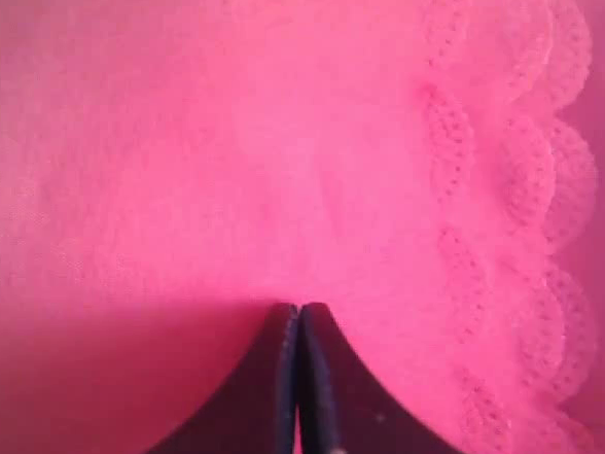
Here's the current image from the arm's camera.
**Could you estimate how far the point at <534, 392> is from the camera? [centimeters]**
around 12.8 centimeters

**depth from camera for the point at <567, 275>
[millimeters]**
around 129 millimeters

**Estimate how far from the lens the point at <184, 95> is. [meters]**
around 0.119 meters

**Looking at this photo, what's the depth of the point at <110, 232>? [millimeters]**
around 116 millimeters

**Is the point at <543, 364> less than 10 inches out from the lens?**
yes

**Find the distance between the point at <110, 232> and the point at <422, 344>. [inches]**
around 3.1 inches

